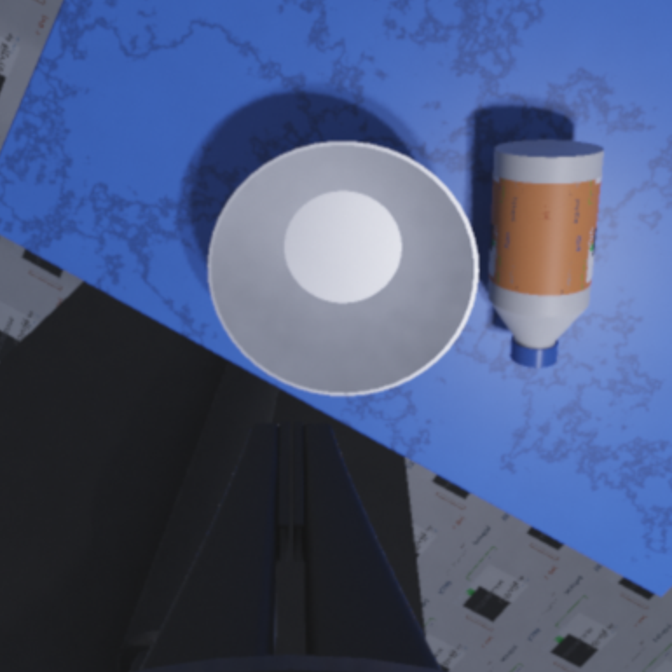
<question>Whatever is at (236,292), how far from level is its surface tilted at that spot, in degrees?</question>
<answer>56°</answer>
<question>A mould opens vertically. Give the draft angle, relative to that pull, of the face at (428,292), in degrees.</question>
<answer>36°</answer>
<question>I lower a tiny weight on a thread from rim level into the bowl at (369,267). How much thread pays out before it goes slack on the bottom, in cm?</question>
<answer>6 centimeters</answer>
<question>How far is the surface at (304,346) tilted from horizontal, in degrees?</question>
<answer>55°</answer>
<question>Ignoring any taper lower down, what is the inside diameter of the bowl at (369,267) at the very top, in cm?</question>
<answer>16 centimeters</answer>
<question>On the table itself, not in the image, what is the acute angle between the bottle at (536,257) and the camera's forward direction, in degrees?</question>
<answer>5°</answer>
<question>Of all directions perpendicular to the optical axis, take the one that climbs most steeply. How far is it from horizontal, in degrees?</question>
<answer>25°</answer>
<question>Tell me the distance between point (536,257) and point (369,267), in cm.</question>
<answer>12 centimeters</answer>
